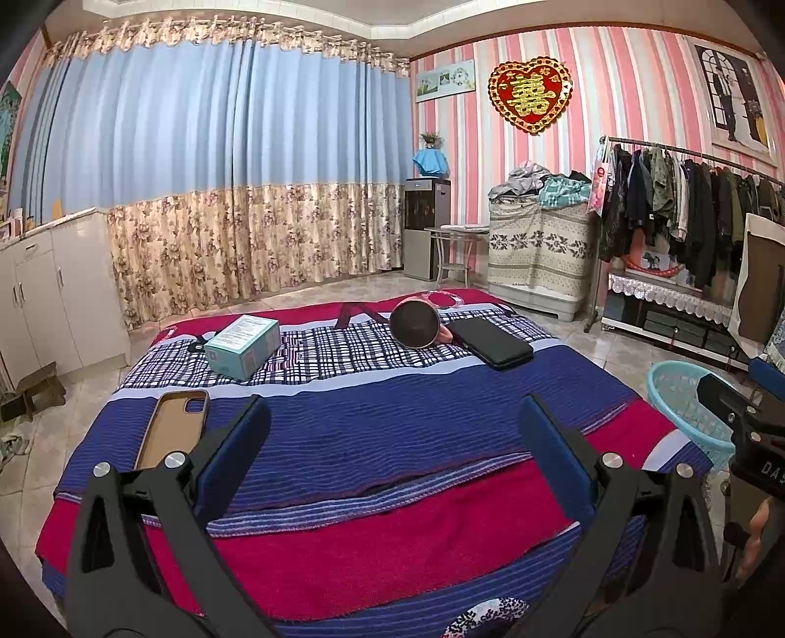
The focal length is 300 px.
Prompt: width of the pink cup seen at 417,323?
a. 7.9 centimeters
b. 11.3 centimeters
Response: a

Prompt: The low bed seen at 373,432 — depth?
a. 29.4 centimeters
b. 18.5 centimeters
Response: a

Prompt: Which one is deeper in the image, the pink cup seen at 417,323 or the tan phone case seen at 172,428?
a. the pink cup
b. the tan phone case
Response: a

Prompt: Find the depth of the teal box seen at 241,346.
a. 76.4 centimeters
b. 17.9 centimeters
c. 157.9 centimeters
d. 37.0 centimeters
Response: d

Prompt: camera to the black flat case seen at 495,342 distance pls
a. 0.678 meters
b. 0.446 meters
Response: b

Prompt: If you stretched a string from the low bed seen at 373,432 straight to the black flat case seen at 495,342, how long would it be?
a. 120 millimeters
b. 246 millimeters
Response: b

